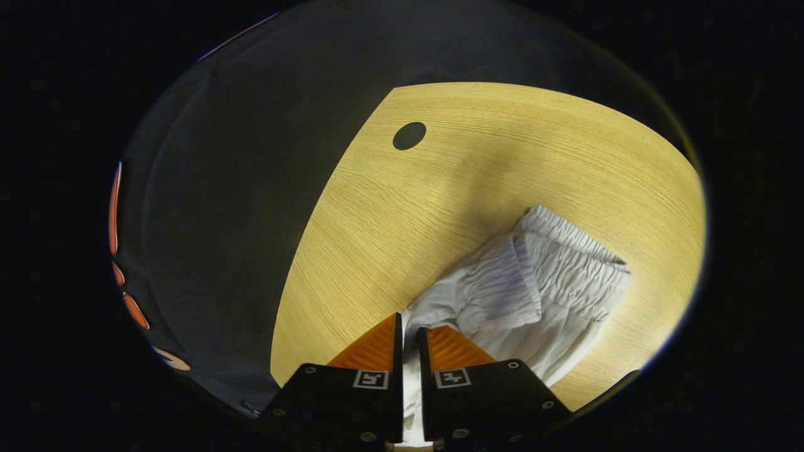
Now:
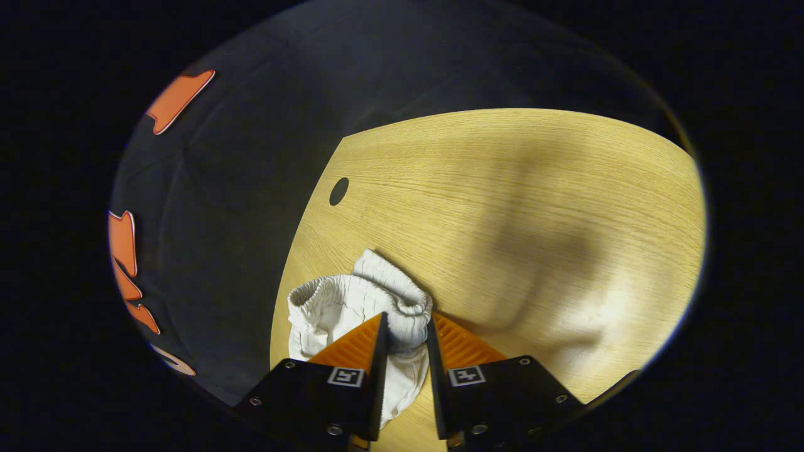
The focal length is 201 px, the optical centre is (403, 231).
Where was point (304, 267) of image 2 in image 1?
[349, 223]
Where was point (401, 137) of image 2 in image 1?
[502, 96]
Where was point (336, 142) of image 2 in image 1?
[386, 91]
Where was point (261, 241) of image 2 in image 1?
[281, 193]
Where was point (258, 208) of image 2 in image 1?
[285, 150]
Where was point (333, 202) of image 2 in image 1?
[401, 146]
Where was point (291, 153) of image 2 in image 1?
[338, 90]
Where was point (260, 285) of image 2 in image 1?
[271, 252]
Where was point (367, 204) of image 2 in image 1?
[477, 153]
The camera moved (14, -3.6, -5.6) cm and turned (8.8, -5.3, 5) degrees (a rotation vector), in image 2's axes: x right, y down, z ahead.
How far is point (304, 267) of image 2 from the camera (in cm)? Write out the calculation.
In image 1: (349, 223)
Lens distortion: too large to triangulate
Estimated depth: about 34.3 cm
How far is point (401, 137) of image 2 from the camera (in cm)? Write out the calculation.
In image 1: (502, 96)
Lens distortion: too large to triangulate
Estimated depth: about 26.4 cm
